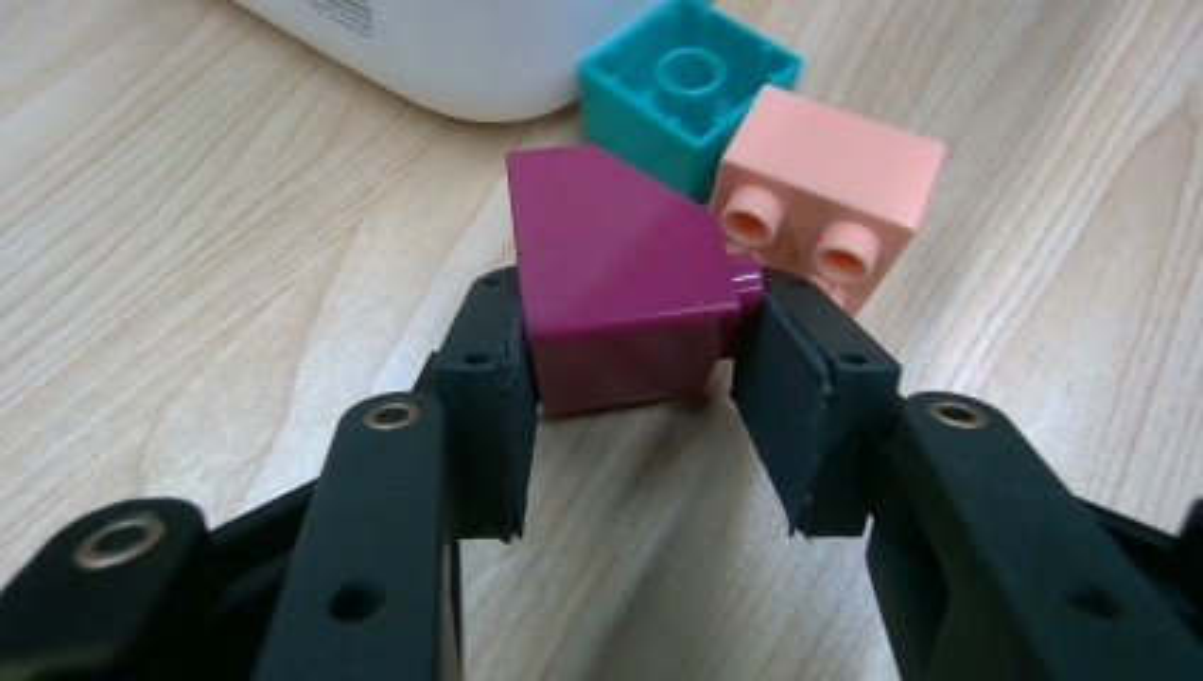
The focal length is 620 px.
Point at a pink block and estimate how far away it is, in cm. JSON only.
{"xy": [824, 183], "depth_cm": 9.6}
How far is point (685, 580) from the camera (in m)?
0.10
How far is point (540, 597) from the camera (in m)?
0.10
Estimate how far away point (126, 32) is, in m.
0.16
